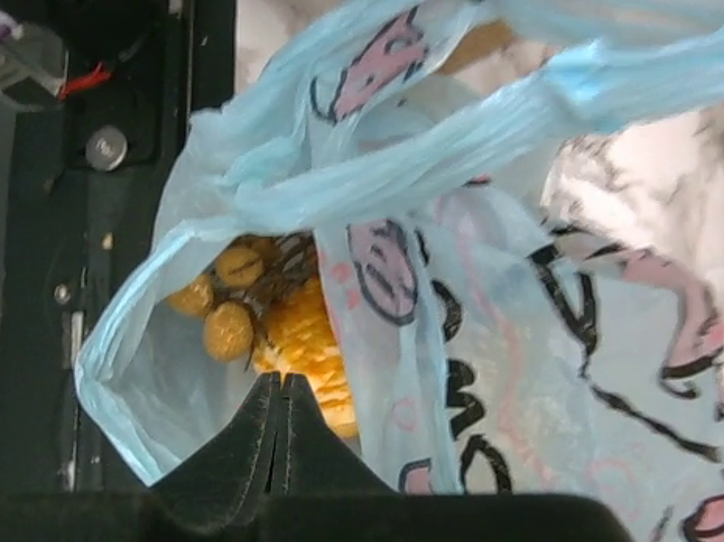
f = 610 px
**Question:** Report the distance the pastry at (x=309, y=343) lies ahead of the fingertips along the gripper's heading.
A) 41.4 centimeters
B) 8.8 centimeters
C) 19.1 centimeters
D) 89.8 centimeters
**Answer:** B)

